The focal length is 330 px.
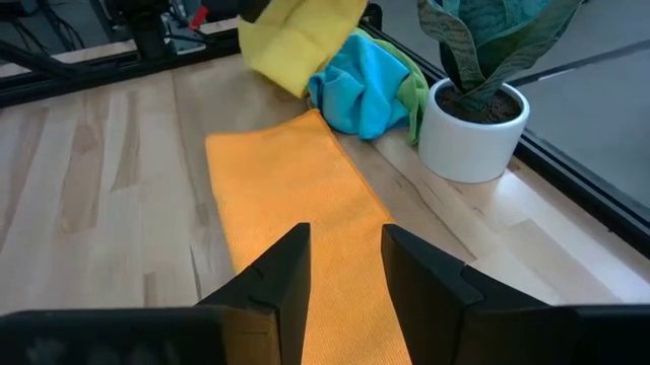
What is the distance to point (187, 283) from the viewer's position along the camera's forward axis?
0.936 ft

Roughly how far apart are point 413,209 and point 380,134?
0.367 ft

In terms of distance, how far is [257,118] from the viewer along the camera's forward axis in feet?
1.503

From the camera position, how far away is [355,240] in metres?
0.305

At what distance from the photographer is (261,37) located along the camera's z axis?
1.490 feet

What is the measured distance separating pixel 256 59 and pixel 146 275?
0.311 metres

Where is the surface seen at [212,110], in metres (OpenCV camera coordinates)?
(-0.161, -0.104, 0.479)

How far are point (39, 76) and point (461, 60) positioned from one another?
2.138 ft

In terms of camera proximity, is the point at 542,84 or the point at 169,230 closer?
the point at 169,230

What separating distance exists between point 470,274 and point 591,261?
0.292 meters

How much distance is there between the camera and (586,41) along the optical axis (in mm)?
2442

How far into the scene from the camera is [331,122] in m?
0.420

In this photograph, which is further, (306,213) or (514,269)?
(306,213)

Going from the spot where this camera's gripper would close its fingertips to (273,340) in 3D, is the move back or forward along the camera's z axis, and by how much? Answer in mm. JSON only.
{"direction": "back", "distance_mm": 52}

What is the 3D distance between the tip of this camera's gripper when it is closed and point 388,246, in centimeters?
1.4

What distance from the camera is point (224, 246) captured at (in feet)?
1.019

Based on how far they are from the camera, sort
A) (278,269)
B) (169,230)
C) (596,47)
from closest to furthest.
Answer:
(278,269), (169,230), (596,47)

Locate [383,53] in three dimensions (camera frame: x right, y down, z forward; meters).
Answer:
(0.084, -0.180, 0.464)

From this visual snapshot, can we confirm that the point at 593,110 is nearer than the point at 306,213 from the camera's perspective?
No

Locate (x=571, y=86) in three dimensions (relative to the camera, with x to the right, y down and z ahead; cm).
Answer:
(154.7, -59.2, 204.6)

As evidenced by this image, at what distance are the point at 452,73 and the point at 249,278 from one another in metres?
0.309

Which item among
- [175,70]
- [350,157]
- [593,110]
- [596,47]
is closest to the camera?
[350,157]

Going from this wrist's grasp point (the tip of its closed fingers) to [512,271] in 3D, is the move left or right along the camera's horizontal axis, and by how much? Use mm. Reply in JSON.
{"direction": "right", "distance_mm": 149}

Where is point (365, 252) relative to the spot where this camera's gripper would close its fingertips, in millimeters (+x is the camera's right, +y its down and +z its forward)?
(26, 45, 187)

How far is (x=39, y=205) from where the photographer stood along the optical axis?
0.362m

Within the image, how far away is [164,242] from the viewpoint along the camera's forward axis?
317 millimetres

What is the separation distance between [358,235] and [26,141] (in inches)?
18.67
